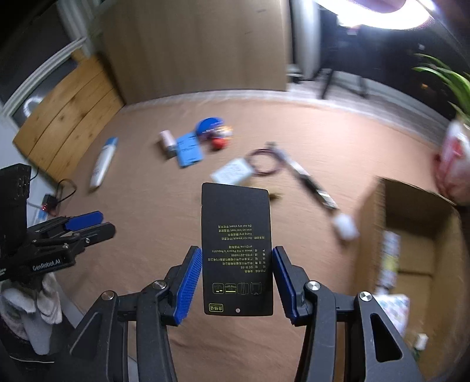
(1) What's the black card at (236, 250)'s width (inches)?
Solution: Roughly 1.7 inches
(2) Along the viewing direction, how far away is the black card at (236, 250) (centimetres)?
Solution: Roughly 10.9 centimetres
